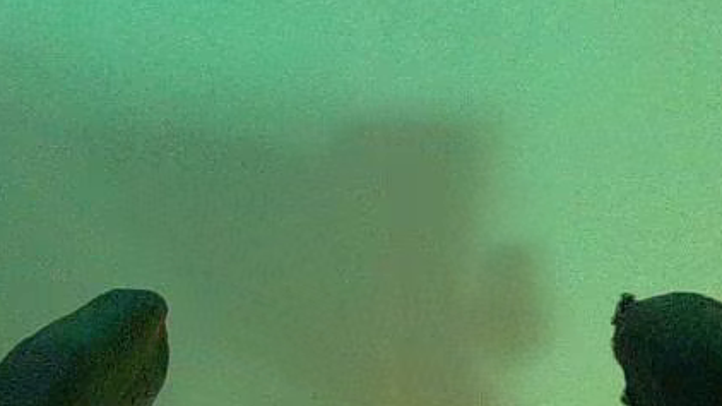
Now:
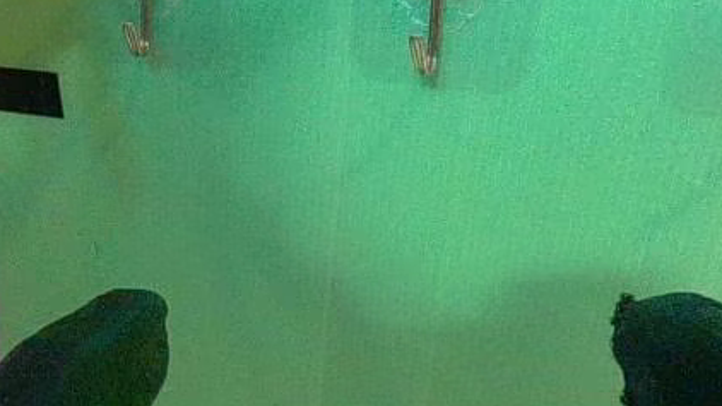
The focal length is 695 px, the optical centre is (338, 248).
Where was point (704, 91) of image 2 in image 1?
out of view
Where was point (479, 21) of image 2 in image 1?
out of view
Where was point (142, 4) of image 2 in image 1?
out of view
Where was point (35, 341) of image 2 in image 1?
on the gripper
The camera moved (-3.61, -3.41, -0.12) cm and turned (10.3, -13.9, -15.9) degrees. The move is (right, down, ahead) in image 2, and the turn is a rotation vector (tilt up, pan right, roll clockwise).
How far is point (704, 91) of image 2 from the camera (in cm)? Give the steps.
Same point in image 1: out of view, so can't triangulate
Estimated depth ≈ 17.5 cm
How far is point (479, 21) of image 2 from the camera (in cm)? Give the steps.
Same point in image 1: out of view, so can't triangulate
Estimated depth ≈ 19.2 cm
